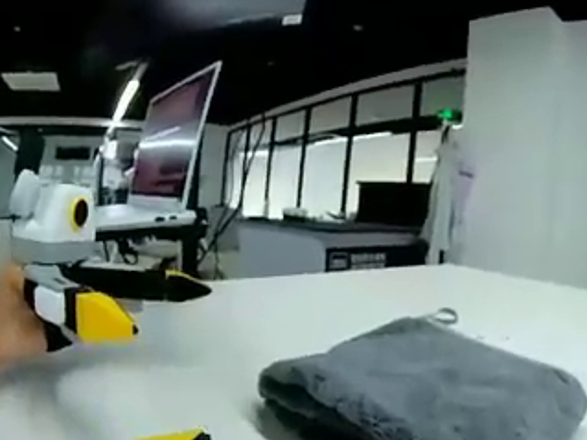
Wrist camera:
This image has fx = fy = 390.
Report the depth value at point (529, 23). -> 2.34 m
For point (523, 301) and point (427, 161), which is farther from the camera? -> point (427, 161)
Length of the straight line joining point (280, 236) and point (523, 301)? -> 2.19 m
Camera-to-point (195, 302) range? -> 0.59 m
